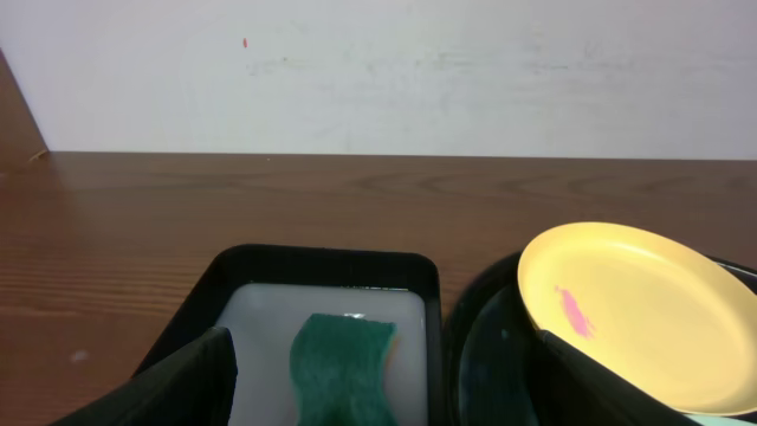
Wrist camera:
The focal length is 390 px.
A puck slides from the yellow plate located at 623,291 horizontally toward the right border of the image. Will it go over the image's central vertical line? no
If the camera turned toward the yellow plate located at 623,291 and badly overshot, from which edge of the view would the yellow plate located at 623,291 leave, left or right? left
